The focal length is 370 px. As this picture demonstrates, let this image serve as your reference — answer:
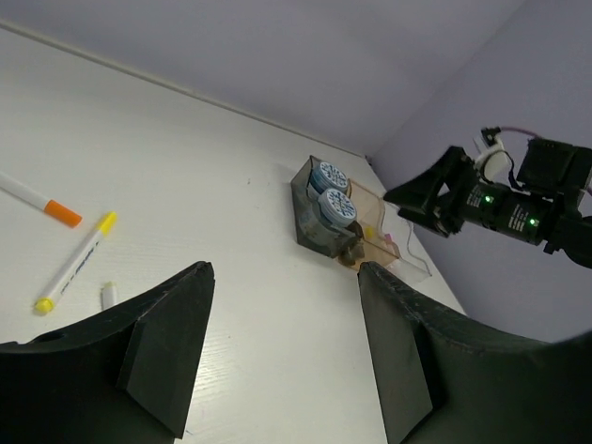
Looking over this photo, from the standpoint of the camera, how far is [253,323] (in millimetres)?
406

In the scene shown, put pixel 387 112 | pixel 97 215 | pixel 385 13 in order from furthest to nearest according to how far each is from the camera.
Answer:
1. pixel 387 112
2. pixel 385 13
3. pixel 97 215

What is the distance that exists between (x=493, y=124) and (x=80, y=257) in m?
0.832

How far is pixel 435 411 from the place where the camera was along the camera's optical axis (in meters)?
0.067

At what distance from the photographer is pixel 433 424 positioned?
7.1 centimetres

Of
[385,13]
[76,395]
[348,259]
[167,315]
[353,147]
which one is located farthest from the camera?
[353,147]

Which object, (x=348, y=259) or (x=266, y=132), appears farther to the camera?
(x=266, y=132)

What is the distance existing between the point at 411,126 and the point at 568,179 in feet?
1.957

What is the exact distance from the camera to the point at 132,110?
517 millimetres

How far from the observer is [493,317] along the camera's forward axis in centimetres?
76.7

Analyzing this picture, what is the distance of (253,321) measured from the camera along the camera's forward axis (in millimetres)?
408

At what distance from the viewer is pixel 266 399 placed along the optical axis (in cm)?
35.7

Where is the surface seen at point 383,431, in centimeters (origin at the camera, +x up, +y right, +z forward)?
(-24.4, 10.2, 42.0)

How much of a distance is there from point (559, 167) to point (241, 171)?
0.422 metres

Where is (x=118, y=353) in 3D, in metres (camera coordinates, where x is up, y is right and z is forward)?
(-0.027, -0.036, 0.074)

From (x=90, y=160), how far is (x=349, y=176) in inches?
21.60

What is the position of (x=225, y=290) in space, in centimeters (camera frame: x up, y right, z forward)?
(-7.7, -7.9, 41.2)

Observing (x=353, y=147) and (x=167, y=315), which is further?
(x=353, y=147)

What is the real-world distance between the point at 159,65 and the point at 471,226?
71.1 cm

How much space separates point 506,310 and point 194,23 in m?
0.797

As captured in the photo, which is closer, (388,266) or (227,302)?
(227,302)

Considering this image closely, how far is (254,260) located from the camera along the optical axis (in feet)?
1.550

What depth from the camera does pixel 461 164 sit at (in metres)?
0.490
